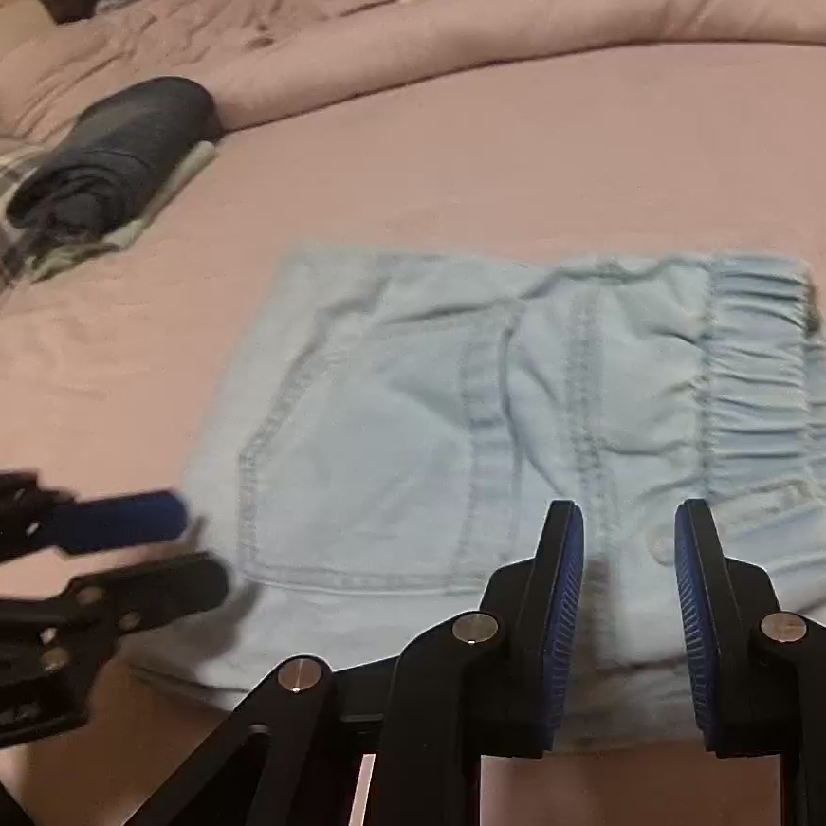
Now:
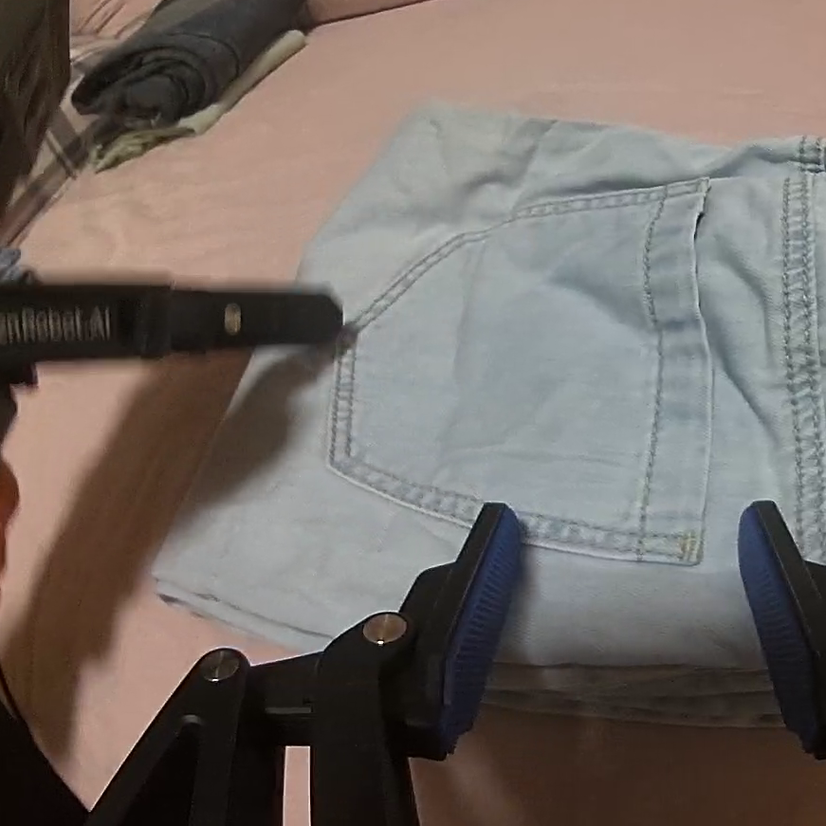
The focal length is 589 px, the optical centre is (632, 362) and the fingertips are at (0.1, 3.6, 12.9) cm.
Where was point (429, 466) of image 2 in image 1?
[305, 550]
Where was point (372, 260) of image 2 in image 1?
[266, 383]
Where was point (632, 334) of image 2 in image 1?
[454, 433]
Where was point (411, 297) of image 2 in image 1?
[298, 412]
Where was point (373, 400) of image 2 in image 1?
[274, 496]
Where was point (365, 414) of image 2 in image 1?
[269, 507]
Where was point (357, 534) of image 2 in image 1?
[259, 610]
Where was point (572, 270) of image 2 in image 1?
[409, 383]
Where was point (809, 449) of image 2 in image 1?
[598, 518]
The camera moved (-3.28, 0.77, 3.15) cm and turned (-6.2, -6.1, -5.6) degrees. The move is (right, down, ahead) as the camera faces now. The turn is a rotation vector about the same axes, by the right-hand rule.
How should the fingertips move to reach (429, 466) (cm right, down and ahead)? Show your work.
In image 1: (305, 550)
Lens distortion: too large to triangulate
Depth by eye ≈ 13.1 cm
Right of the camera ≈ -4.8 cm
Down from the camera ≈ 2.4 cm
From the fingertips = (right, down, depth) − fingertips = (-4.8, 2.4, 13.1) − (0.1, 3.6, 12.9) = (-4.9, -1.2, 0.2) cm
If I closed now, would that point be between the fingertips? maybe
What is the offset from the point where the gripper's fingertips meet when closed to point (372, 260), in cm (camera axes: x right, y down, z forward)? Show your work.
In image 1: (266, 383)
Lens distortion: too large to triangulate
Depth by eye ≈ 16.7 cm
Right of the camera ≈ -8.0 cm
Down from the camera ≈ -3.2 cm
From the fingertips = (right, down, depth) − fingertips = (-8.0, -3.2, 16.7) − (0.1, 3.6, 12.9) = (-8.1, -6.8, 3.8) cm
If I closed now, would that point be between the fingertips? no
